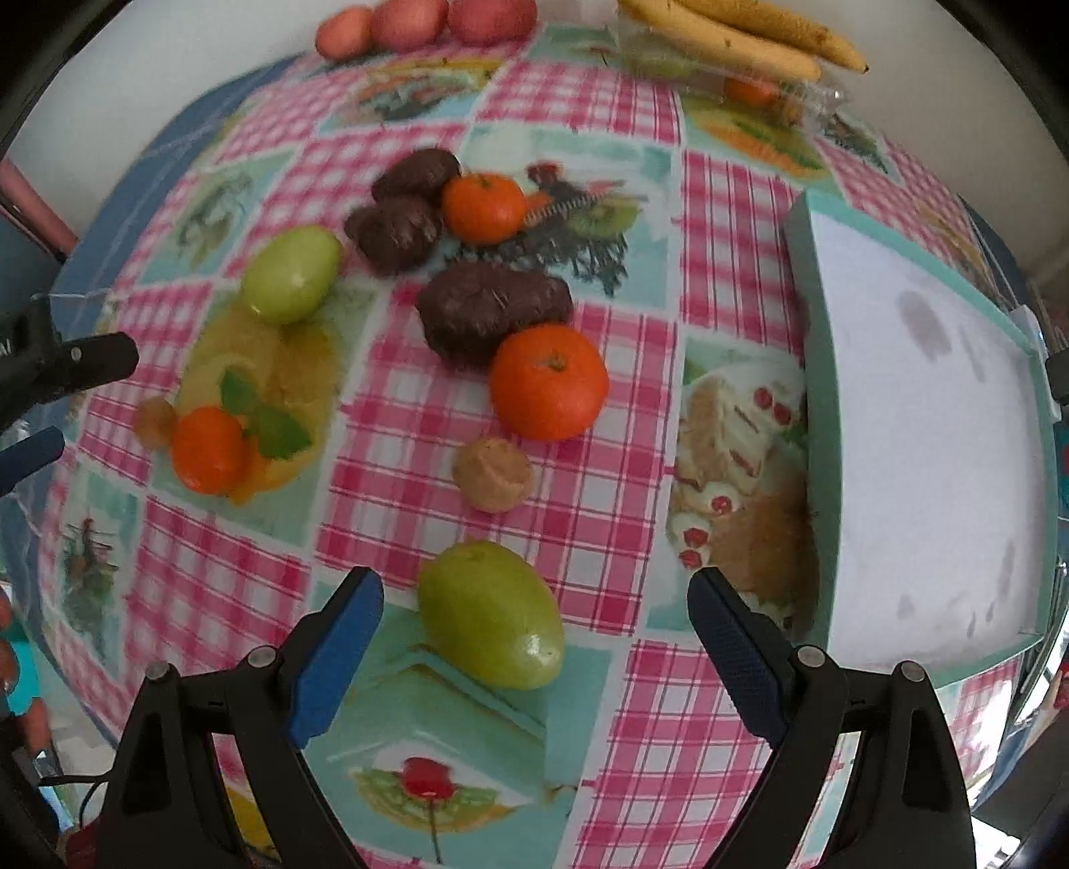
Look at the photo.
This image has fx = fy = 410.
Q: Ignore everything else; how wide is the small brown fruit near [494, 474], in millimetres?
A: 24 mm wide.
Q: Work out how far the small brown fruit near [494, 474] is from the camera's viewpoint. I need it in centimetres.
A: Estimated at 12.3 cm.
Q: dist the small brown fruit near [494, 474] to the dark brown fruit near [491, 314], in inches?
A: Around 2.1 in.
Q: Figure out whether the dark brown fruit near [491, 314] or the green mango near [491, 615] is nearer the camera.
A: It looks like the green mango is nearer.
